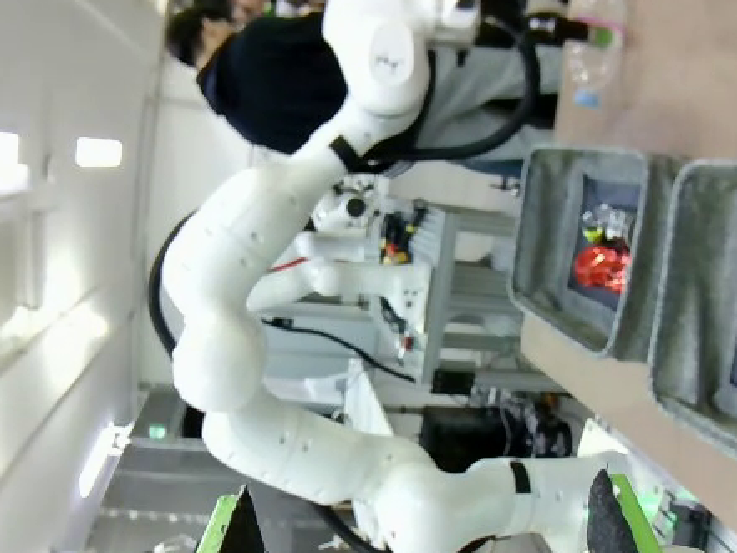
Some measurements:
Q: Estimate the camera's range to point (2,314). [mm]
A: 2670 mm
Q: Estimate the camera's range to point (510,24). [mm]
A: 689 mm
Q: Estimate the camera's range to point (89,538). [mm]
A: 3704 mm
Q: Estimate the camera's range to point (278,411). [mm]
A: 742 mm
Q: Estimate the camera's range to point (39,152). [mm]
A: 3079 mm
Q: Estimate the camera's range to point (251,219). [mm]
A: 664 mm
